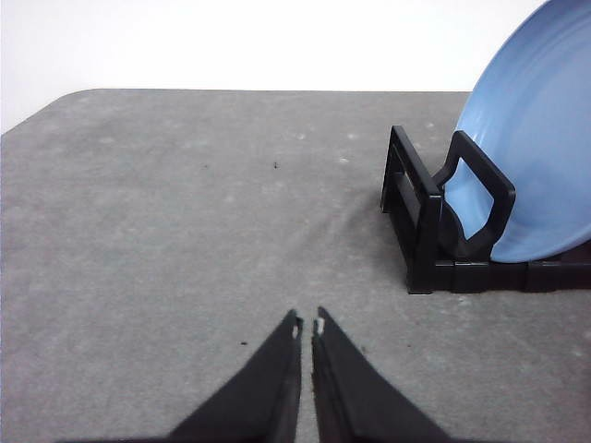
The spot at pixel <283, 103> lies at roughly 656 millimeters from the camera.
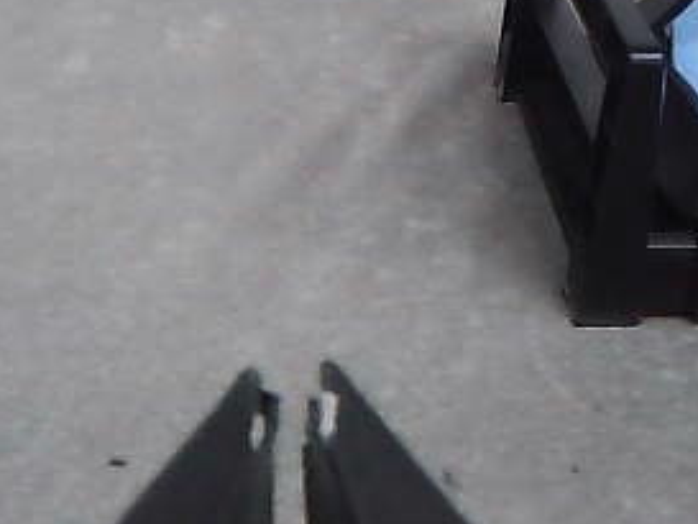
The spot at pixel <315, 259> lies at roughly 320 millimeters from the camera.
